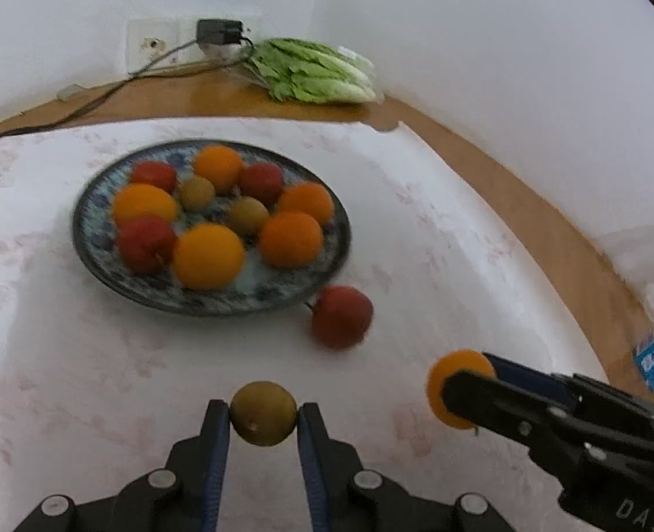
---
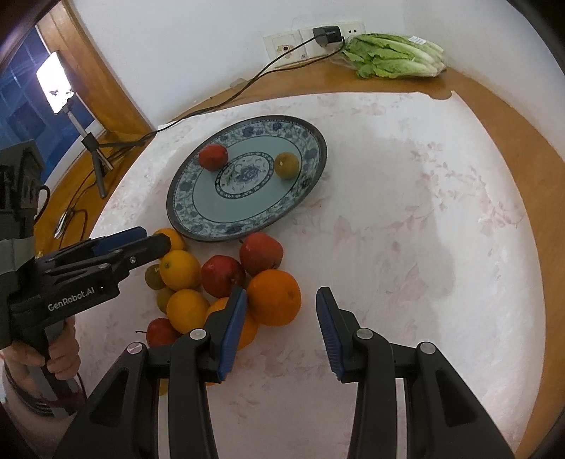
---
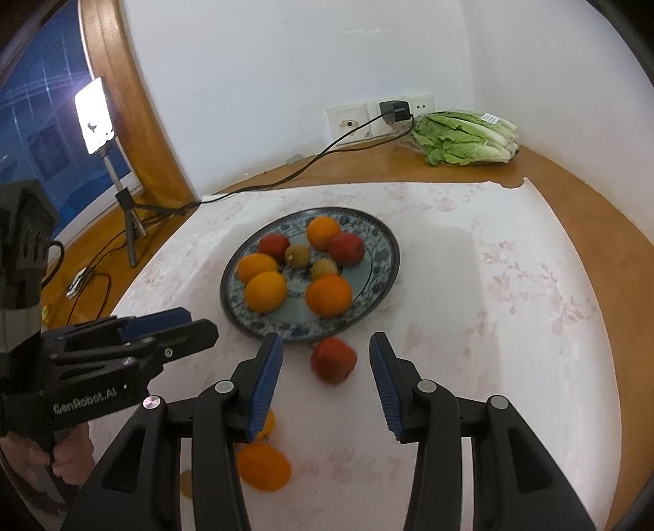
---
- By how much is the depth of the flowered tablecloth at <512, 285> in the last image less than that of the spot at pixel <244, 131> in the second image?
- 7.2 cm.
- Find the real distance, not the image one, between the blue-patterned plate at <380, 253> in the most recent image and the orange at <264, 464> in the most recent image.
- Approximately 19.9 cm.
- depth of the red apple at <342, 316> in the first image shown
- Approximately 17.2 cm.
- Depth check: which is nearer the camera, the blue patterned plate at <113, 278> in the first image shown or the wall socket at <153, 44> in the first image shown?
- The blue patterned plate.
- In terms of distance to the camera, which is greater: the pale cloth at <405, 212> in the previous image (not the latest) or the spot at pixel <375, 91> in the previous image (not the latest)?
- The spot at pixel <375, 91> in the previous image (not the latest).
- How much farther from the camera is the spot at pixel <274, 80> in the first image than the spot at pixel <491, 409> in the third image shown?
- 38.9 cm.
